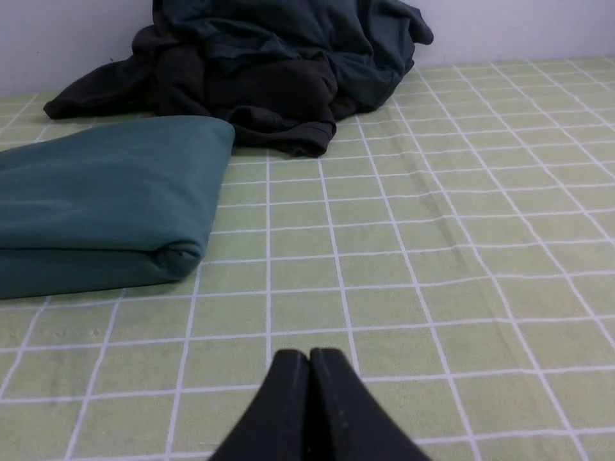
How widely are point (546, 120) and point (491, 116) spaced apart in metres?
0.053

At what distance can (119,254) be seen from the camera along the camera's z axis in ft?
1.210

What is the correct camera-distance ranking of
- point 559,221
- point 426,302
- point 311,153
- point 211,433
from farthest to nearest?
1. point 311,153
2. point 559,221
3. point 426,302
4. point 211,433

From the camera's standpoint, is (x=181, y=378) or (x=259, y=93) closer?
(x=181, y=378)

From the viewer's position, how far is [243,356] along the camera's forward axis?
1.074 feet

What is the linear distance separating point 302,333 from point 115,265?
5.10 inches

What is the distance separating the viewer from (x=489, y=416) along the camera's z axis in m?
0.291

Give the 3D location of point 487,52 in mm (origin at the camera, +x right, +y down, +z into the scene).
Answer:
(233, -231, 770)

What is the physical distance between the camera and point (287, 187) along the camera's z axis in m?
0.497

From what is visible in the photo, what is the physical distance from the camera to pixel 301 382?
9.8 centimetres

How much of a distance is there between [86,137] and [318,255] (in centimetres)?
24.2

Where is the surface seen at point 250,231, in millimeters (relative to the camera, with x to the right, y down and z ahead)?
(-43, 1, 440)

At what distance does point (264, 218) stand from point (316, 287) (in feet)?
0.324

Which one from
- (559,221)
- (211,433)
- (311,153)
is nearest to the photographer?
(211,433)

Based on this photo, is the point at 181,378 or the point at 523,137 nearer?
the point at 181,378

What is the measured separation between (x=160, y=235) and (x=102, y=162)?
11.4cm

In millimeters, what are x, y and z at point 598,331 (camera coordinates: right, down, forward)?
(168, 58, 341)

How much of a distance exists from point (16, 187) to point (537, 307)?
371 millimetres

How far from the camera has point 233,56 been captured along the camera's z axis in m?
0.586

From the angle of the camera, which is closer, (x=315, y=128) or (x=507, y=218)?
(x=507, y=218)

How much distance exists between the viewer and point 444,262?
1.313 ft

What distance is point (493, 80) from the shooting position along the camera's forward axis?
0.708 meters

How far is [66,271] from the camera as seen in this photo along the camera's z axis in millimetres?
369
